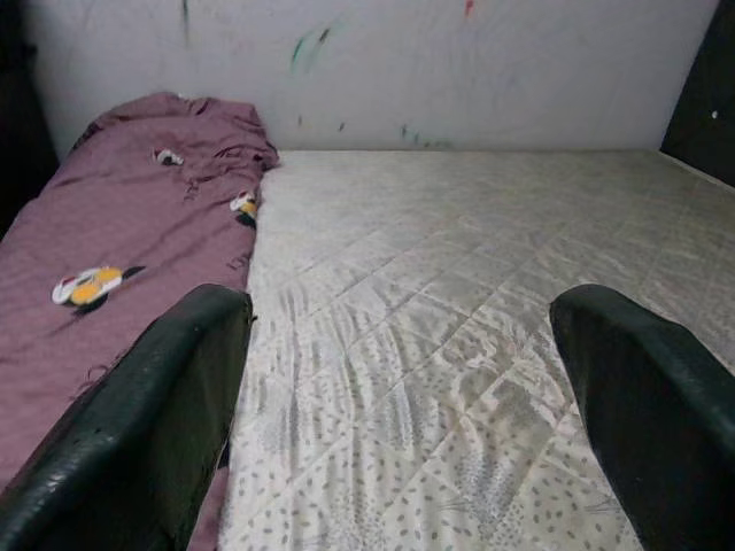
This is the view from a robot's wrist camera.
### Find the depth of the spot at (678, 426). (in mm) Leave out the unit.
66

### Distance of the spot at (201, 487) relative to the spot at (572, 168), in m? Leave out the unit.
1.41

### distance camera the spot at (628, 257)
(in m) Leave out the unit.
0.90

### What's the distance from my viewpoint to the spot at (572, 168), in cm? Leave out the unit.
131

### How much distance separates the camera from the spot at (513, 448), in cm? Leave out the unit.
53

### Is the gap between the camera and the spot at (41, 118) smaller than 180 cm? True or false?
true

